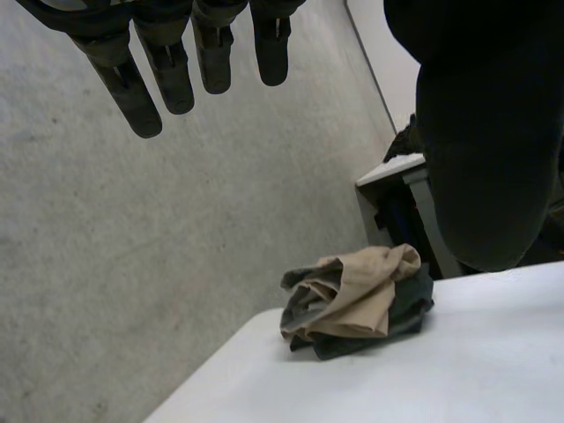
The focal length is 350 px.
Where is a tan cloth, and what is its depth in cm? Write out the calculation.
Location: (344, 295)
Opposite edges: (348, 254), (352, 337)
Apparent span = sqrt((352 - 348)**2 + (337 - 254)**2) = 83 px
Actual span ~ 13.3 cm
Depth = focal length * actual span / apparent span = 350 * 13.3 / 83 = 56.1 cm
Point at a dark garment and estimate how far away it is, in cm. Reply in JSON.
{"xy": [410, 306], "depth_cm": 54.0}
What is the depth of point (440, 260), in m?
1.610
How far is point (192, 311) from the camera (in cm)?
80.1
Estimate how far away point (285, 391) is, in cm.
53.9
